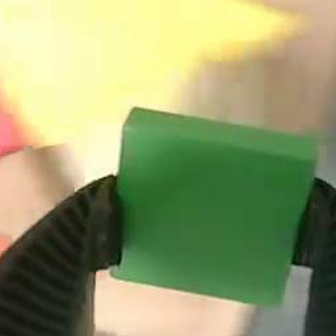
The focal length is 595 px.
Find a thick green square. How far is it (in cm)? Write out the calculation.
Pixel: (214, 183)
Edge pixels: (117, 192), (299, 224)
Span in pixels = sqrt((299 - 117)^2 + (224 - 192)^2) = 185 px
Actual span: about 3.6 cm
Depth = focal length * actual span / span in pixels = 595 * 3.6 / 185 = 11.6 cm
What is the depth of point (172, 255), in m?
0.120
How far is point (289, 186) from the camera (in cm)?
11.3
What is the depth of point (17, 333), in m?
0.084
